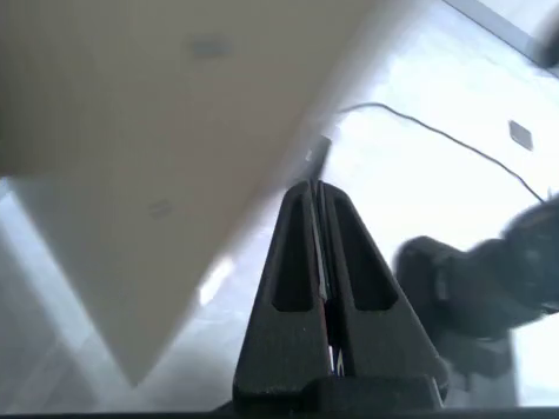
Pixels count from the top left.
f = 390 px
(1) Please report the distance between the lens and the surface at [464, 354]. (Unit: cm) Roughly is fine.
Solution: 37cm
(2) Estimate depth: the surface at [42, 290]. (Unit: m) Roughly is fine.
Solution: 0.68m
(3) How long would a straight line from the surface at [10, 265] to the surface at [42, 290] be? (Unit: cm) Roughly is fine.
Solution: 7cm
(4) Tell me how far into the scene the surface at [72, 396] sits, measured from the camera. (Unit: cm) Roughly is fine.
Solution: 63cm
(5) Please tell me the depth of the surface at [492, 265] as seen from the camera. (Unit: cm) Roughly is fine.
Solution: 34cm
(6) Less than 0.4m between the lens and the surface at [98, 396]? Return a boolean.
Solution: False
